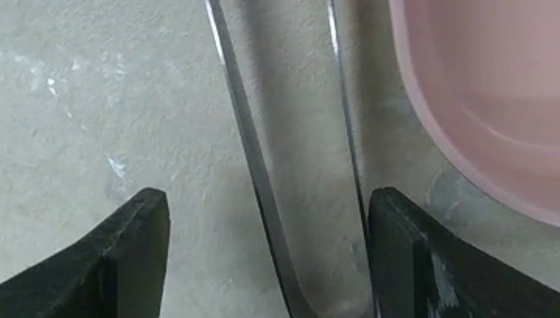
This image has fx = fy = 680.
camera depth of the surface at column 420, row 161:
16.4cm
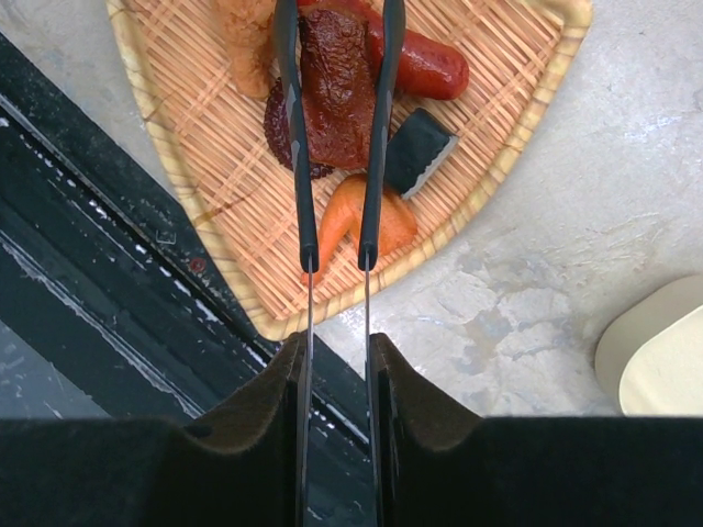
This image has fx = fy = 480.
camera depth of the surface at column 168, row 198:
30.8cm
